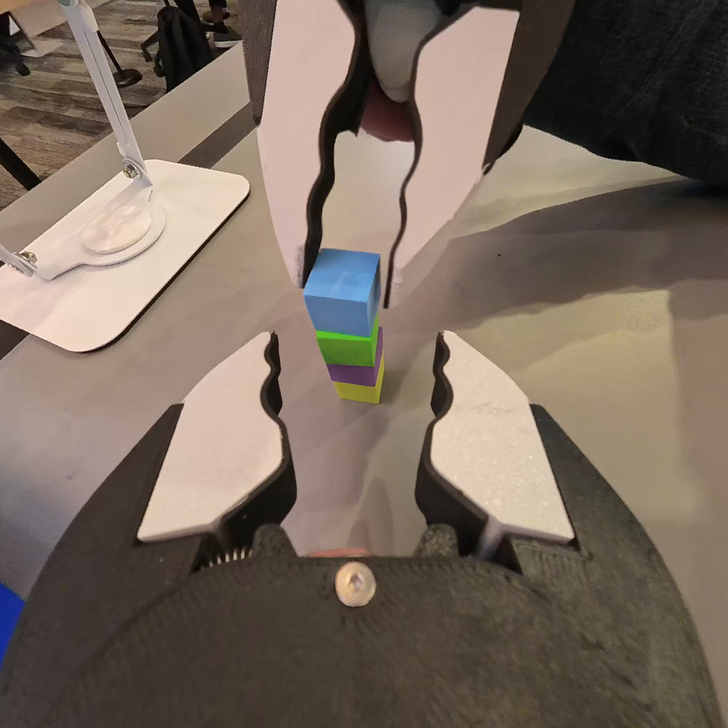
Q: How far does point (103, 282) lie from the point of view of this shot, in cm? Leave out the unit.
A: 26.7
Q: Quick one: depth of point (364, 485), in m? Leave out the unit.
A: 0.181
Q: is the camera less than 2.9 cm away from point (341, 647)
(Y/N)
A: N.
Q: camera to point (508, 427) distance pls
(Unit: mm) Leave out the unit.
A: 83
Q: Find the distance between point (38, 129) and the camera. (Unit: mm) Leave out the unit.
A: 2042
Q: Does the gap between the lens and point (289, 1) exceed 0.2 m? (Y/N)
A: N.
